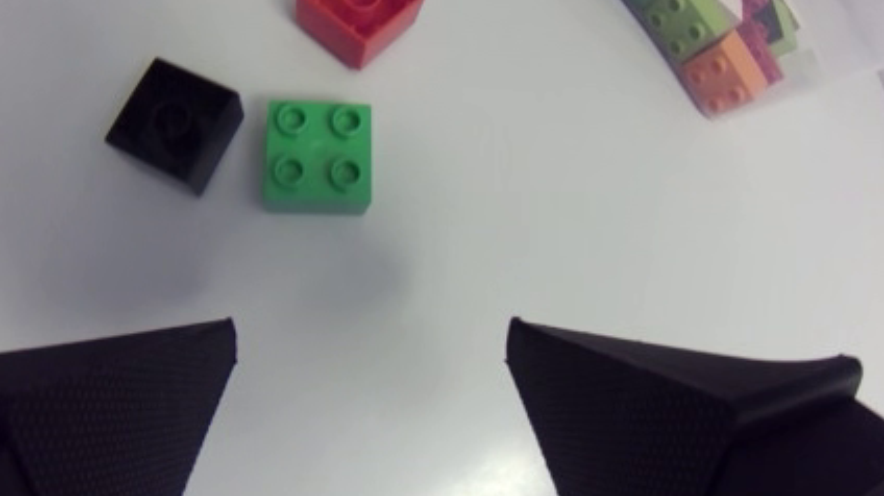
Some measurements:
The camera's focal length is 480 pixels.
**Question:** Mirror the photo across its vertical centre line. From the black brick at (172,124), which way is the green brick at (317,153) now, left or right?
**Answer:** Left.

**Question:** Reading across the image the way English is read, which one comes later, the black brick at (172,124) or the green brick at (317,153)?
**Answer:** The green brick.

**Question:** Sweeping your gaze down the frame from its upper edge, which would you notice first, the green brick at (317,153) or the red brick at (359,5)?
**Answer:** The red brick.

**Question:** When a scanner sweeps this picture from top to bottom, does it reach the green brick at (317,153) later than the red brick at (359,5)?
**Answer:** Yes.

